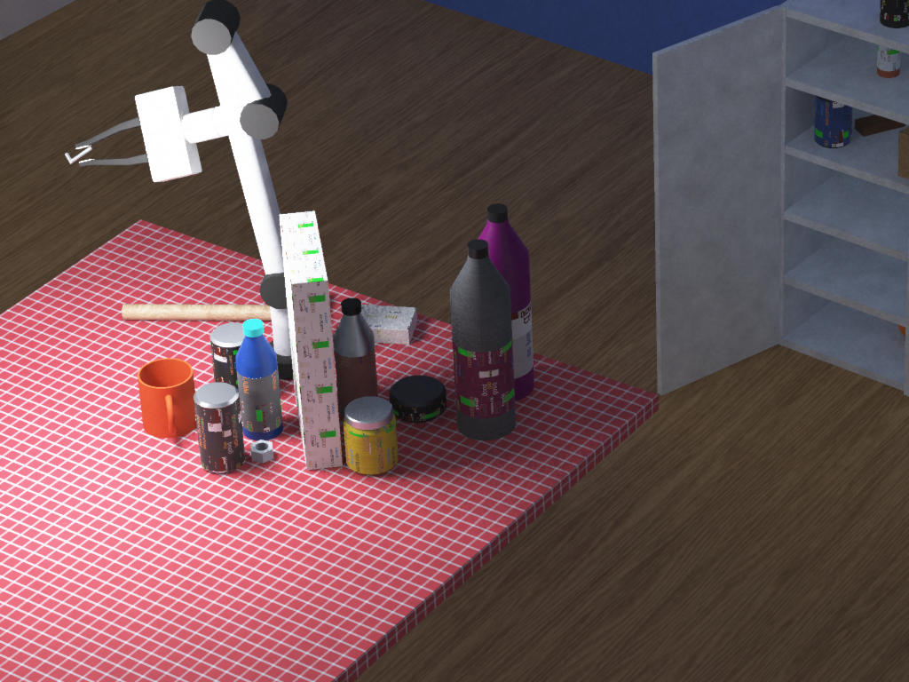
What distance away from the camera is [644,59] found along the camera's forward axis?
7682mm

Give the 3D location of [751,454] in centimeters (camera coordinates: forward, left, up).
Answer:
(634.1, -58.0, -22.1)

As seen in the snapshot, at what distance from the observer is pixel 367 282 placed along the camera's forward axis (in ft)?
22.80

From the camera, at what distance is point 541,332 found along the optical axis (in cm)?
675.0

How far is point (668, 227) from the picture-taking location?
249.19 inches

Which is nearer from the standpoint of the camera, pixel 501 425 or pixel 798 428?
pixel 501 425

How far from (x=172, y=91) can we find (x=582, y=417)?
77.5 centimetres

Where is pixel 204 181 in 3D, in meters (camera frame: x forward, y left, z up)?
(7.353, 0.566, 0.361)

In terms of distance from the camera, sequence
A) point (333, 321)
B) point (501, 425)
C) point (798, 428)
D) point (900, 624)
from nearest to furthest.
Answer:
point (501, 425), point (333, 321), point (900, 624), point (798, 428)

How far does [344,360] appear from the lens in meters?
4.80

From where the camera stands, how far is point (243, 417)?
481.5 centimetres

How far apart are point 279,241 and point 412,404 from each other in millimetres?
314

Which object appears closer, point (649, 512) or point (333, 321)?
point (333, 321)

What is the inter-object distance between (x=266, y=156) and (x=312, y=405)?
2803 mm

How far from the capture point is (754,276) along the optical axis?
21.445 ft

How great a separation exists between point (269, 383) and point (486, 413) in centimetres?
32.3

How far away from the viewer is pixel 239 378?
15.683 ft
